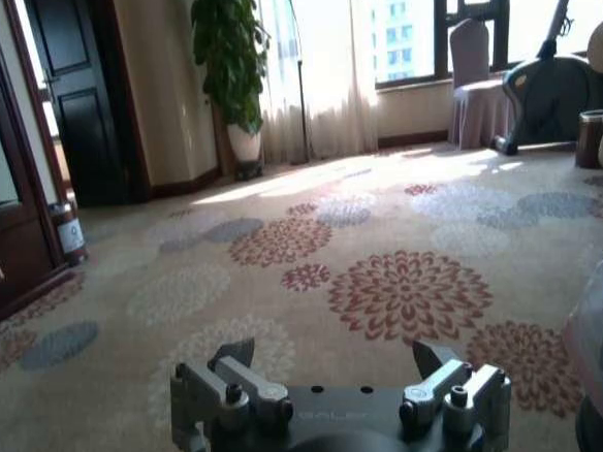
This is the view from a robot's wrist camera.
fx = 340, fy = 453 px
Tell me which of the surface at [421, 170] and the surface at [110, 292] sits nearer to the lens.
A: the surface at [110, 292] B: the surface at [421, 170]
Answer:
A: the surface at [110, 292]
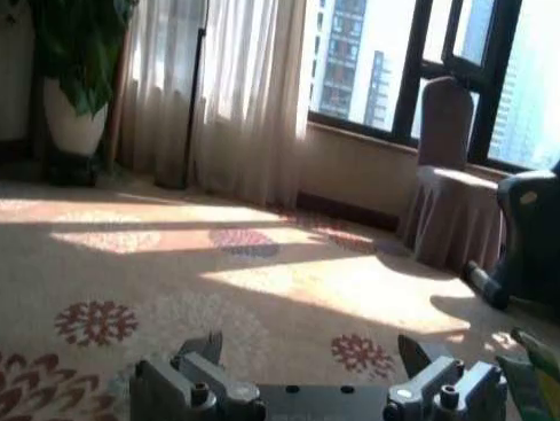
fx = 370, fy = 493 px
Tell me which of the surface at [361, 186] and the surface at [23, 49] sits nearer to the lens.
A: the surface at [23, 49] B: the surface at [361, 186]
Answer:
A: the surface at [23, 49]
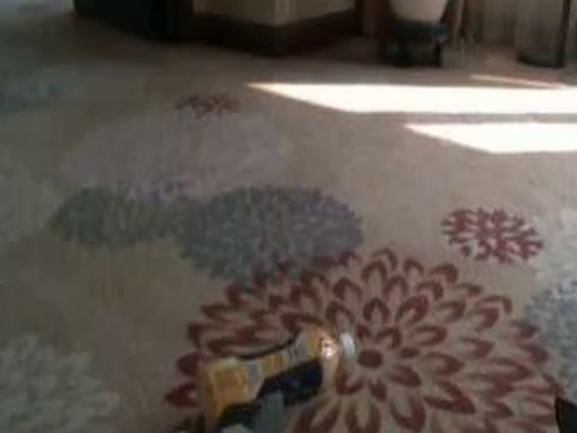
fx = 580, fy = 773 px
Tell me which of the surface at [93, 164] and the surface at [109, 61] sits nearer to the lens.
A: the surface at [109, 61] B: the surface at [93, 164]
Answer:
B: the surface at [93, 164]
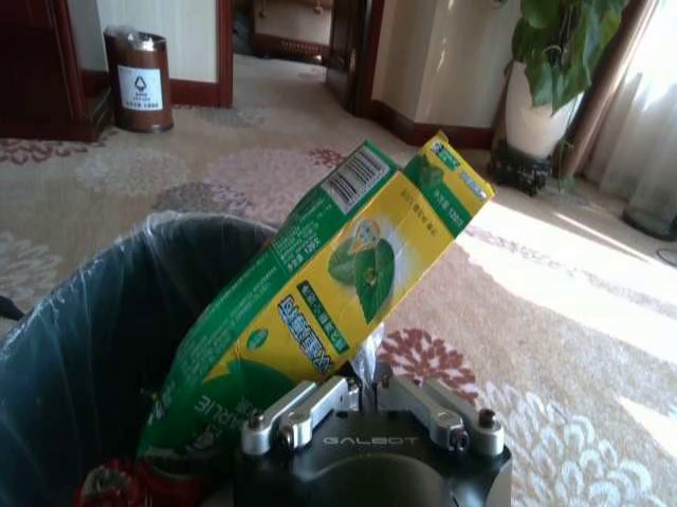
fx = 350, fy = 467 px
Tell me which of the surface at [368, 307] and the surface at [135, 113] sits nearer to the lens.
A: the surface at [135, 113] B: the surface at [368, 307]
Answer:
B: the surface at [368, 307]
